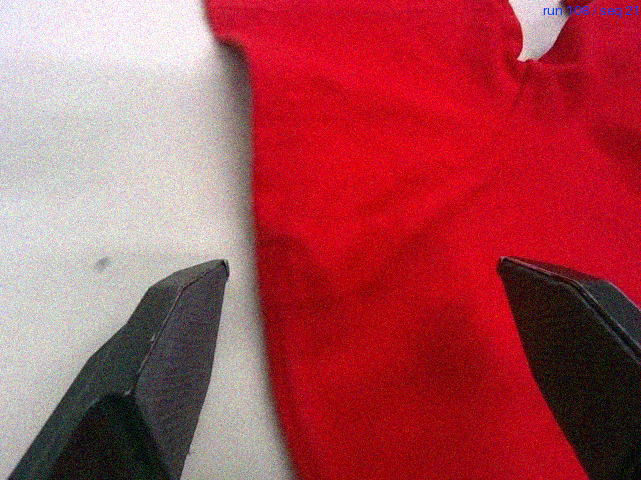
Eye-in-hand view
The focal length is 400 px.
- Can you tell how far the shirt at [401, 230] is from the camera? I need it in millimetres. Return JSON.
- {"estimate_mm": 110}
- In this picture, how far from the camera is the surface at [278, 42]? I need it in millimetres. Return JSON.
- {"estimate_mm": 131}
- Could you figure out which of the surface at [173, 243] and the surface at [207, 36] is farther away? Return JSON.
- {"estimate": "surface at [207, 36]"}
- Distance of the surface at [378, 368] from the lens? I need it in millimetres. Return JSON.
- {"estimate_mm": 91}
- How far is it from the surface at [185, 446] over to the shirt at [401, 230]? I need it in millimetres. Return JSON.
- {"estimate_mm": 73}
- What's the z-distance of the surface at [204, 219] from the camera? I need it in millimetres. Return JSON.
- {"estimate_mm": 103}
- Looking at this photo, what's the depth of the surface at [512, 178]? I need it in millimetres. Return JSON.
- {"estimate_mm": 136}
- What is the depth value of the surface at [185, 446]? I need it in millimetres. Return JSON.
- {"estimate_mm": 70}
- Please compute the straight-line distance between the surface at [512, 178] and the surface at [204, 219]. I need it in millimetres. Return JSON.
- {"estimate_mm": 104}
